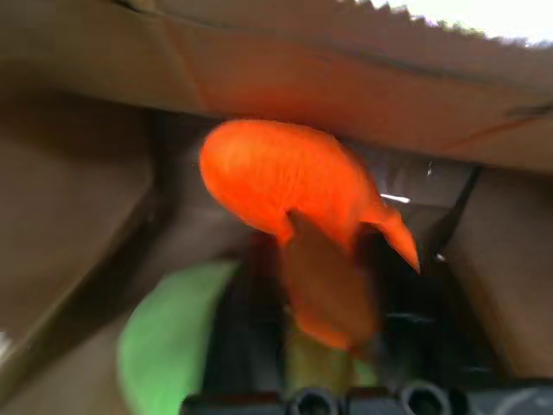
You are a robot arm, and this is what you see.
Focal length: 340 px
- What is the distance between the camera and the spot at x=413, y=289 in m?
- 0.089 m
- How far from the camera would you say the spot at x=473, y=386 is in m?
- 0.056 m
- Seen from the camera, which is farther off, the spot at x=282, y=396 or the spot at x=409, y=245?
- the spot at x=409, y=245
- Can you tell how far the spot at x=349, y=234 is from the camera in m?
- 0.103 m
